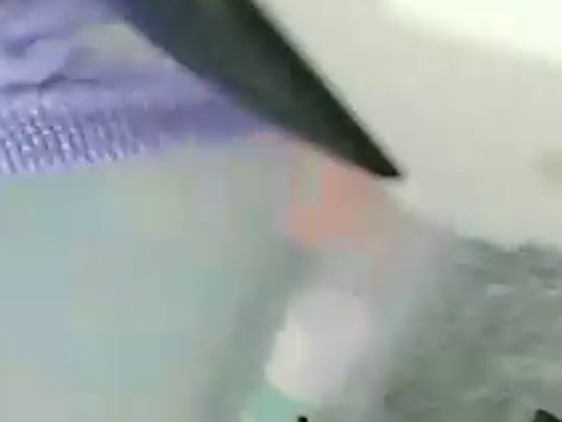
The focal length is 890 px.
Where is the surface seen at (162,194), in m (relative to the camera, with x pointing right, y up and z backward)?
(-0.048, 0.006, -0.372)

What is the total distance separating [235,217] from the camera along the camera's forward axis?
36.4cm

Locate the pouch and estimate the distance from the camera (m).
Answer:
[52,340], 0.341 m

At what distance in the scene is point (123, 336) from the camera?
33.9cm

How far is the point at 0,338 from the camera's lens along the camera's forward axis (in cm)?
34.2

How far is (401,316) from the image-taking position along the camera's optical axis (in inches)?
13.23

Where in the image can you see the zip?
(52,131)

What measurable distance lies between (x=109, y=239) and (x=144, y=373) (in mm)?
60

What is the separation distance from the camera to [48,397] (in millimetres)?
329

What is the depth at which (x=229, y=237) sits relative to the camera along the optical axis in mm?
359

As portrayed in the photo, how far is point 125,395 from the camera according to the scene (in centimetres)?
32.7

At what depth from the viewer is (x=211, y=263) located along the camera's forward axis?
1.161ft

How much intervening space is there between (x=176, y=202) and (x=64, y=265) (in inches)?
1.97

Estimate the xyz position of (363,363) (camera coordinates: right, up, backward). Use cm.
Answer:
(3.1, -5.7, -32.7)
